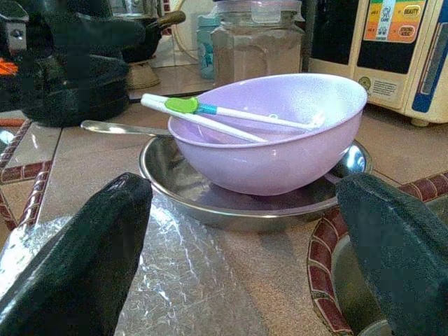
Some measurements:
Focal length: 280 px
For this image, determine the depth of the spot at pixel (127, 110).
About 44.5 centimetres.
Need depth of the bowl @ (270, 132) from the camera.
About 24.9 centimetres.
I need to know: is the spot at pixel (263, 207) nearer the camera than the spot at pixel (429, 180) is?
Yes.
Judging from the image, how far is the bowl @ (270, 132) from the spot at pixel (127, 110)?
About 28.3 centimetres.
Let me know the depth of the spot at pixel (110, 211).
About 6.9 centimetres.
